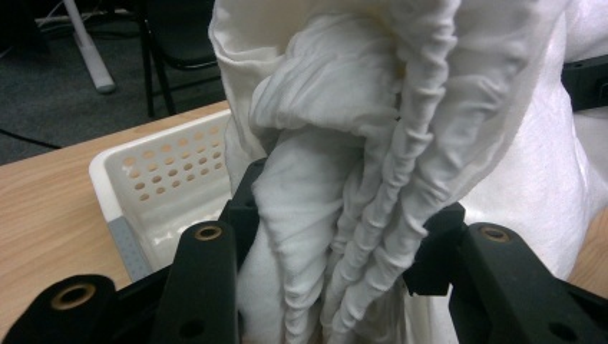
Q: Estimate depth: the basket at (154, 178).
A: 10.9 inches
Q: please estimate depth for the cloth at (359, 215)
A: 2.9 inches
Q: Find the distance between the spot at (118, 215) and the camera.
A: 8.0 inches
